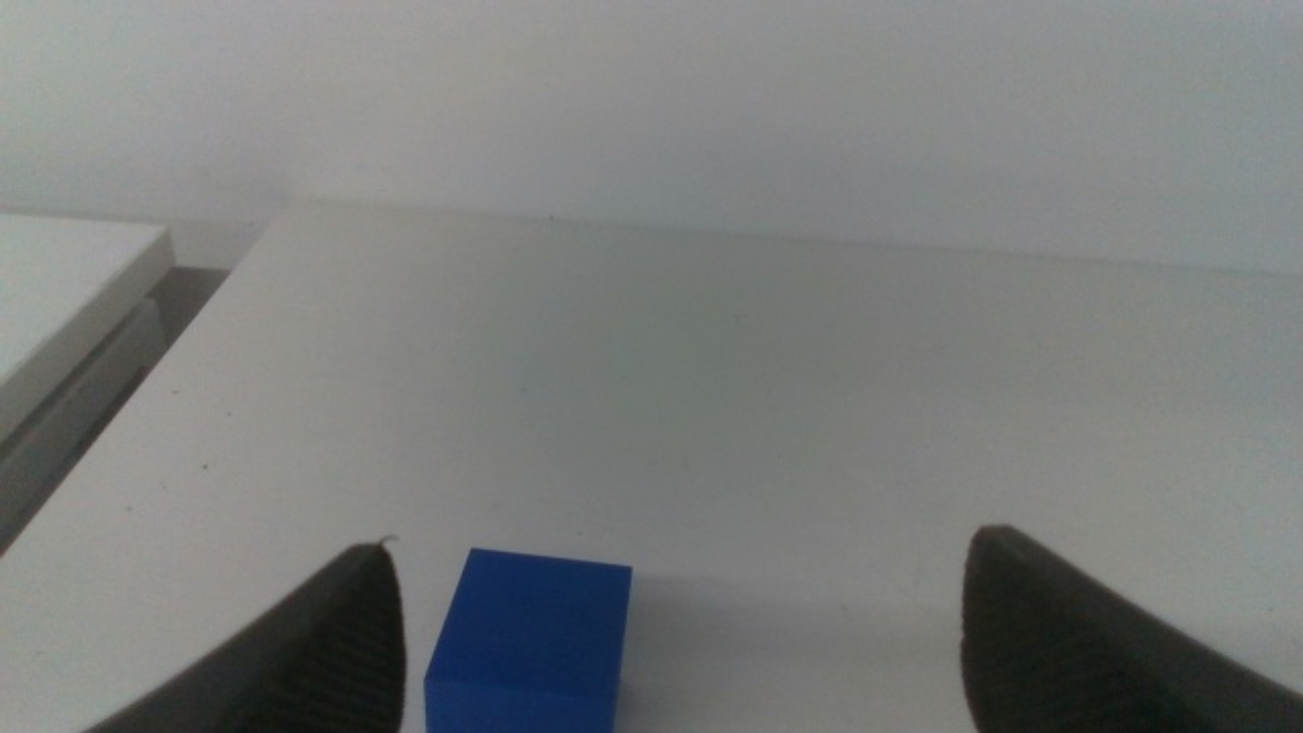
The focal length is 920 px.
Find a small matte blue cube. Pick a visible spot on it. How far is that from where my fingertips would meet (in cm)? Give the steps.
Where the fingertips would meet: at (690, 592), depth ≈ 11.9 cm
Small matte blue cube: at (522, 674), depth ≈ 24.9 cm
Forward = object depth − fingertip depth = 24.9 − 11.9 = 13.0 cm
Right of the fingertips ≈ -4.1 cm
Down from the fingertips ≈ 5.3 cm
Distance = √(forward² + right² + down²) = √(13.0² + (-4.1)² + 5.3²) = 14.6 cm
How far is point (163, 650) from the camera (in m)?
0.307
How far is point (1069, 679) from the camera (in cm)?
9.1
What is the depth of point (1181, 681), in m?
0.078
